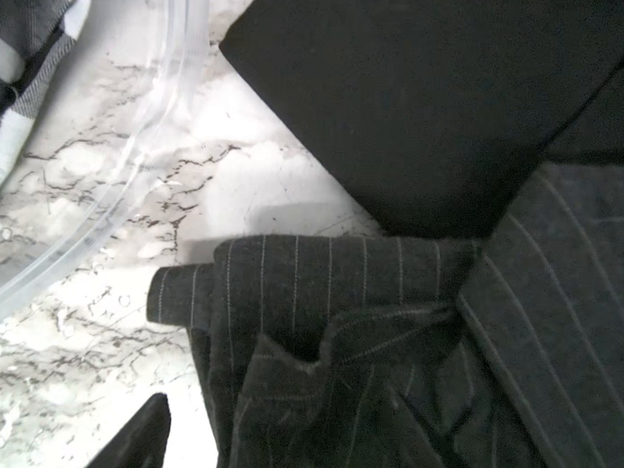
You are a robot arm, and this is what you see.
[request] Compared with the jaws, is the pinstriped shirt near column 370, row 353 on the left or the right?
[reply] right
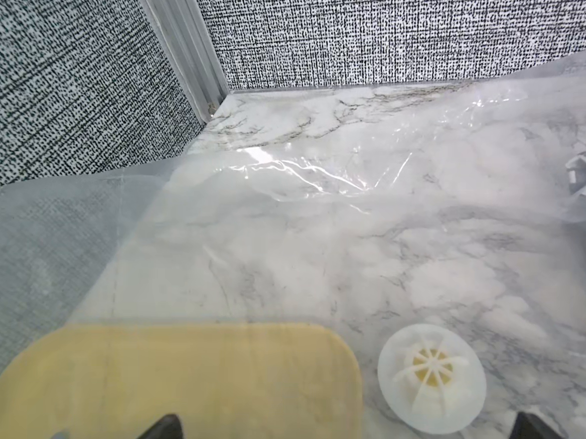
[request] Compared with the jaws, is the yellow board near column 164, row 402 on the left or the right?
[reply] left
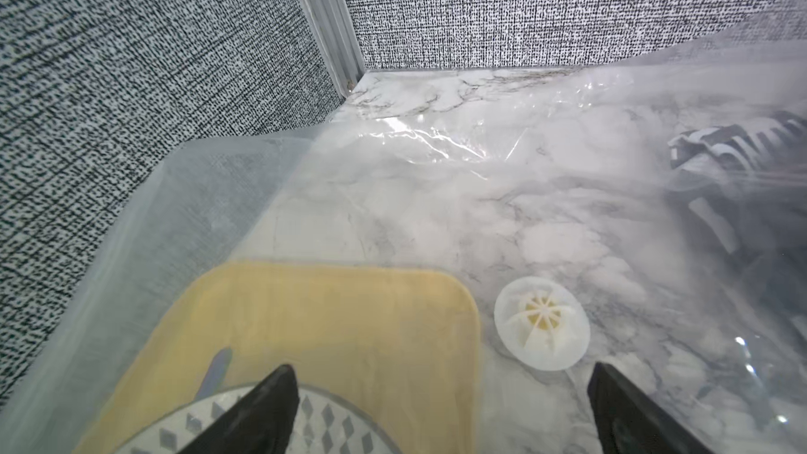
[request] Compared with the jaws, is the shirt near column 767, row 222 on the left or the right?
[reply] right
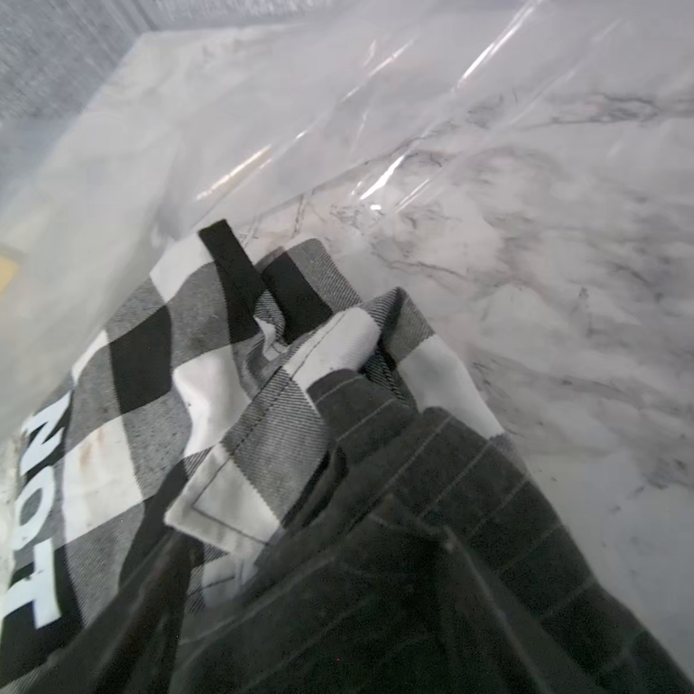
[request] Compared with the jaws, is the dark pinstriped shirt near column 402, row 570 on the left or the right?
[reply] right
